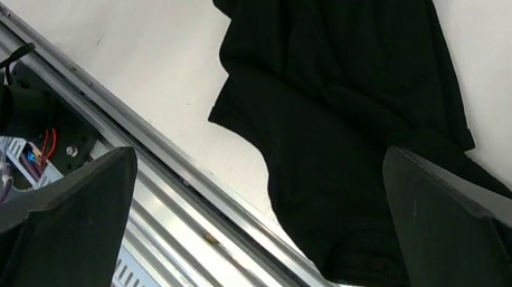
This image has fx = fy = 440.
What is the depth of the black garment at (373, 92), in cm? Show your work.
Actual span ≈ 19.2 cm
Opposite edges: (249, 140), (451, 63)
Apparent span = √((451 − 249)² + (140 − 63)²) = 216 px
Distance from the camera = focal length × actual span ÷ apparent span = 440 × 19.2 ÷ 216 = 39.1 cm
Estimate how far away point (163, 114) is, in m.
0.487
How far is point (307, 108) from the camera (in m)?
0.372
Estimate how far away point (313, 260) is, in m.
0.368
